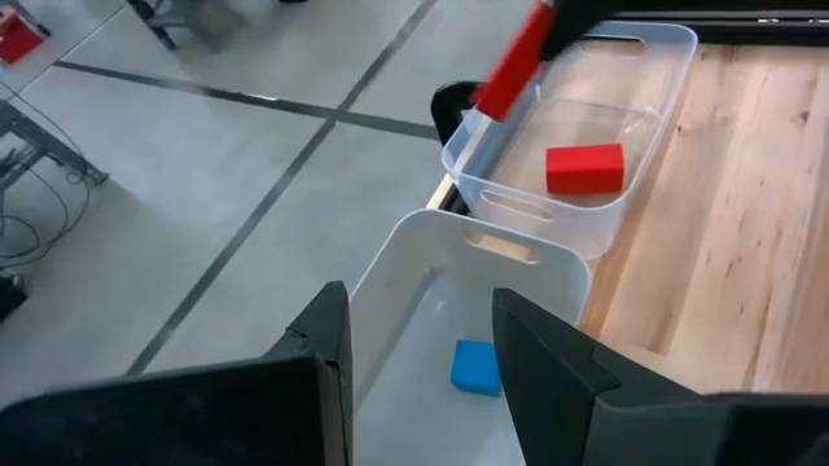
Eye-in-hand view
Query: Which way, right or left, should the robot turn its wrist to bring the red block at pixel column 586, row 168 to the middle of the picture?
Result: right
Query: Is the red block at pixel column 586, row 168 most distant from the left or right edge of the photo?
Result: left
